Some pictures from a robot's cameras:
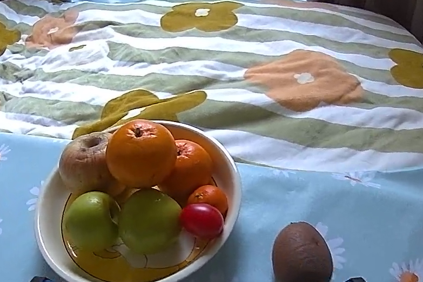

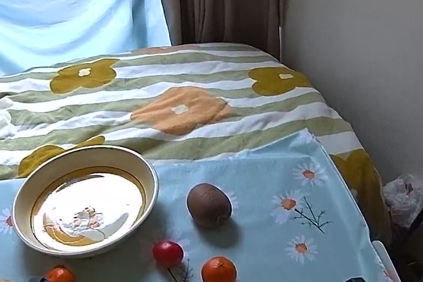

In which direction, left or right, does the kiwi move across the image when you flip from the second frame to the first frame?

right

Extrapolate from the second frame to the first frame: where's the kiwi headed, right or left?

right

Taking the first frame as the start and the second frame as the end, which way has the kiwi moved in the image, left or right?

left

